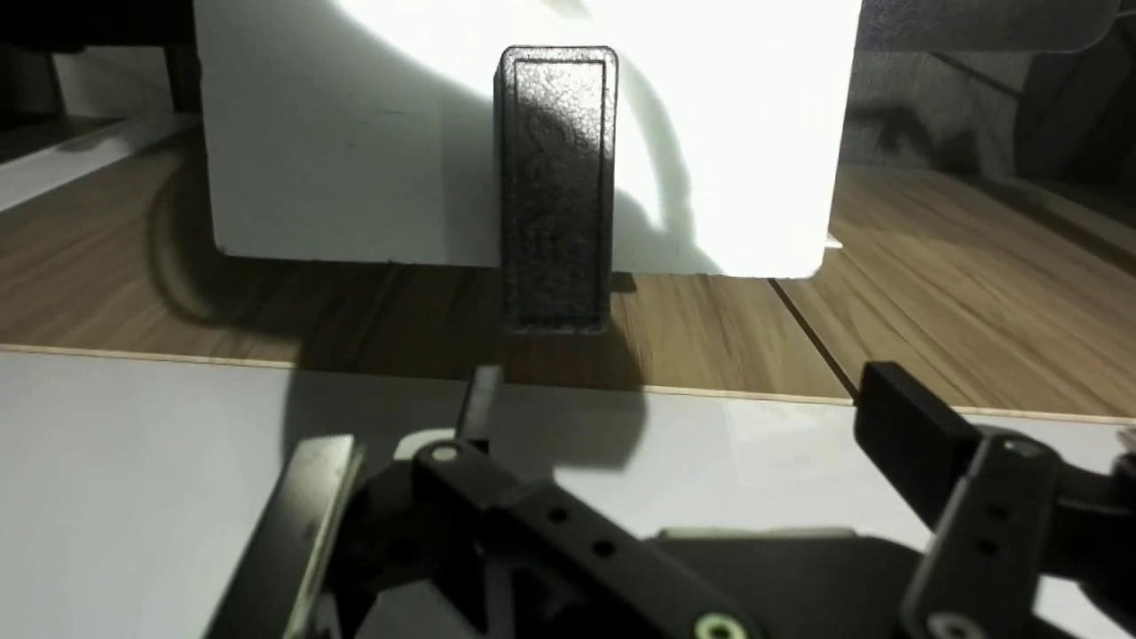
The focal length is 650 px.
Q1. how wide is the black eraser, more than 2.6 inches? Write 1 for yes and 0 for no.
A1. 0

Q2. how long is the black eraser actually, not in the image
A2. 4.7 inches

